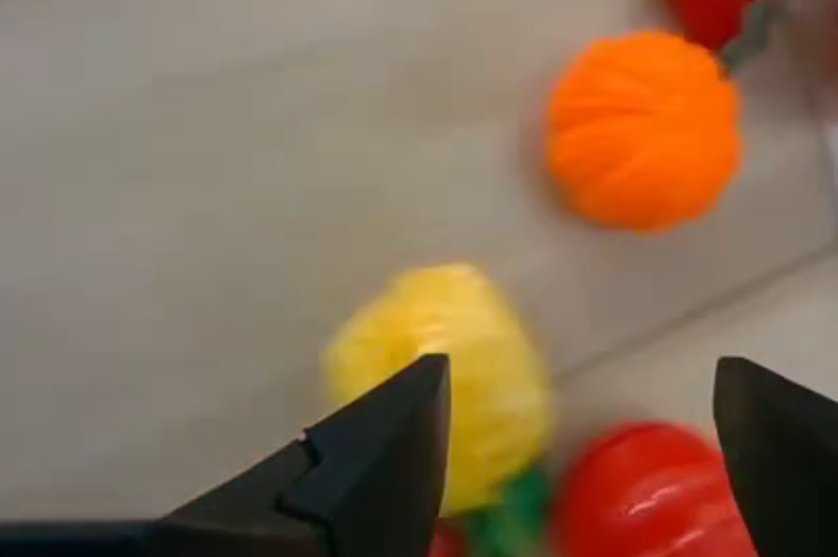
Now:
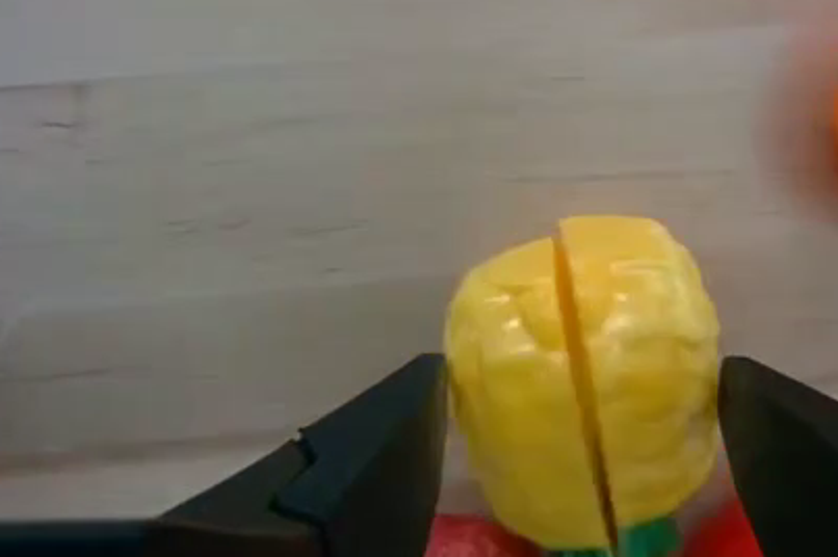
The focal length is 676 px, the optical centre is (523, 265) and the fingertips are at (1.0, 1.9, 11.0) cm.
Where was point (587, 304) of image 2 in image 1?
[426, 337]
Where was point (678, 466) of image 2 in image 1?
[516, 434]
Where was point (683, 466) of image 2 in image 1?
[519, 433]
